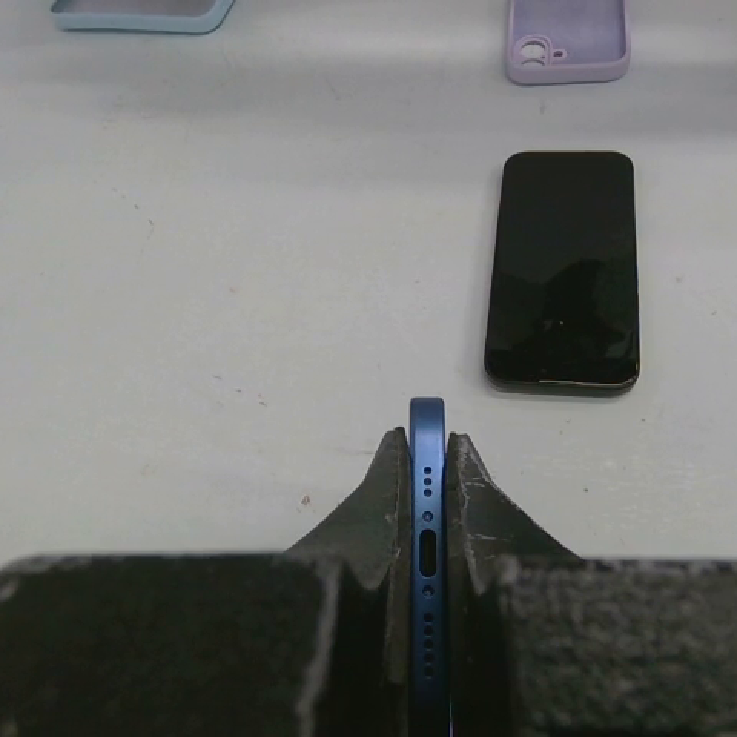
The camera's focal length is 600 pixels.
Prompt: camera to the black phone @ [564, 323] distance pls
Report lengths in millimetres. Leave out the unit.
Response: 287

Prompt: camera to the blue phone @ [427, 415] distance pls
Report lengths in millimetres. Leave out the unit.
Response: 129

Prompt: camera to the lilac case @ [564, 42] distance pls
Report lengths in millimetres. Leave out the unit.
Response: 378

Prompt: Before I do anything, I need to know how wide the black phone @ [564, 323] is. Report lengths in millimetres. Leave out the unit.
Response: 70

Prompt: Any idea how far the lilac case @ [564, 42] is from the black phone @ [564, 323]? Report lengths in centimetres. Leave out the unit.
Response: 20.9

